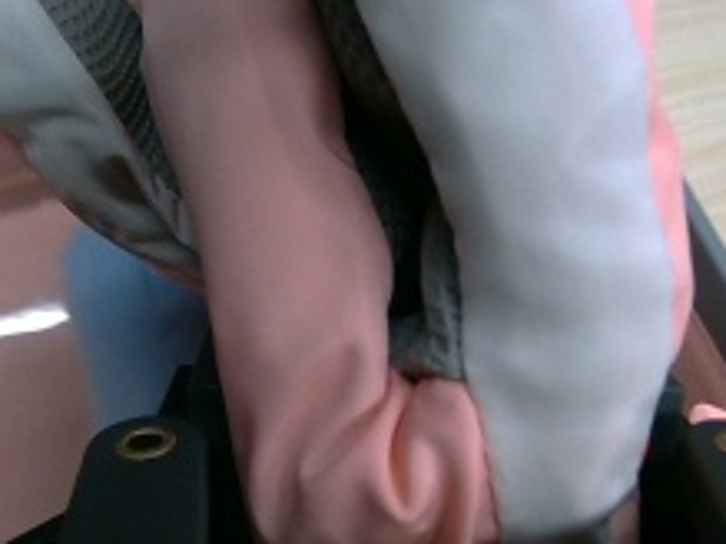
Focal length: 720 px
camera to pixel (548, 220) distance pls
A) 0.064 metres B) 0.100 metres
A
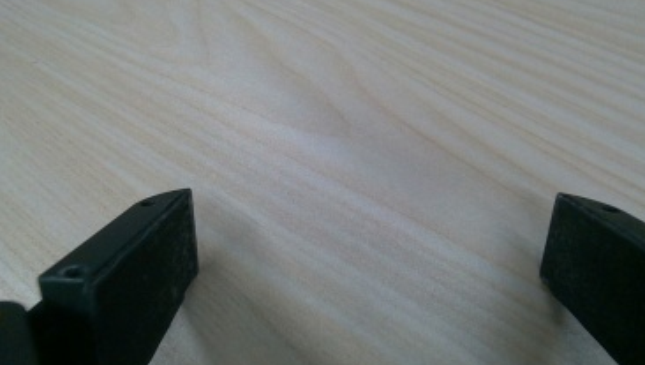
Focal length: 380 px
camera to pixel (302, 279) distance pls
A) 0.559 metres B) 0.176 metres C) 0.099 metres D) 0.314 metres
C
